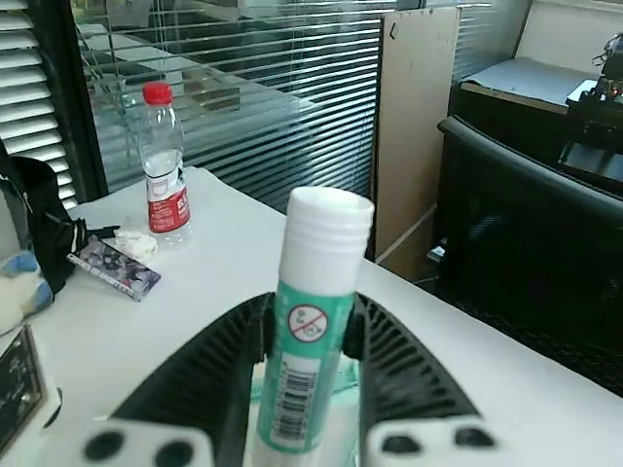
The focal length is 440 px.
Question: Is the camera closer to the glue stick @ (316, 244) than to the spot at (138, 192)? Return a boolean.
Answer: true

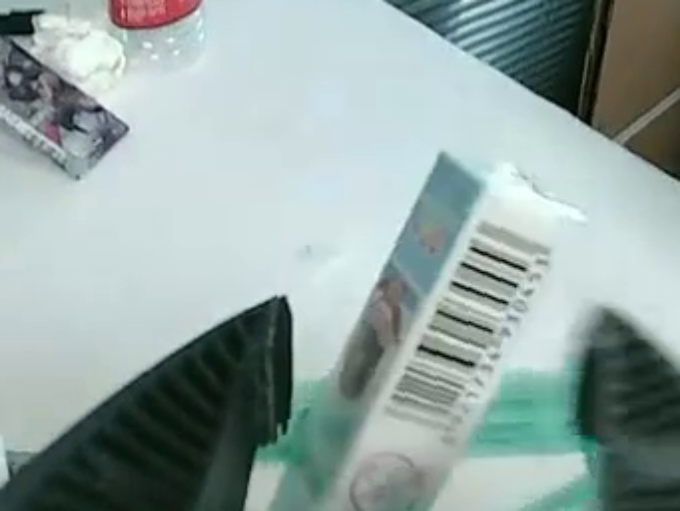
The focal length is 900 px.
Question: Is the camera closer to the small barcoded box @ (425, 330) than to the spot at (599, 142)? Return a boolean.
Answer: true

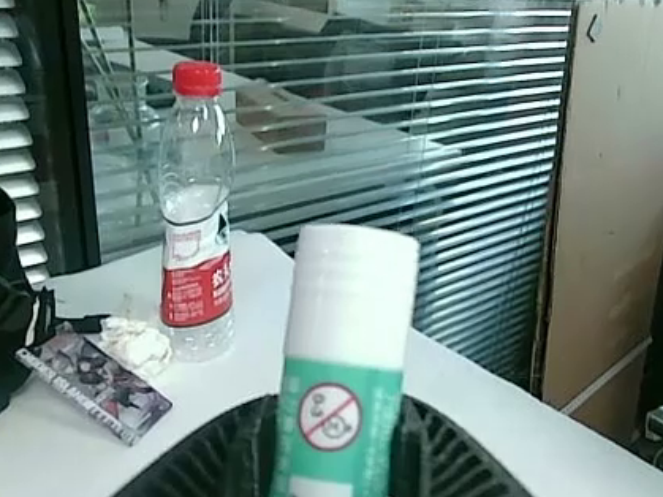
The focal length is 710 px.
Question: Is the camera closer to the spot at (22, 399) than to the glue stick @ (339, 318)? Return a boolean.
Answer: false

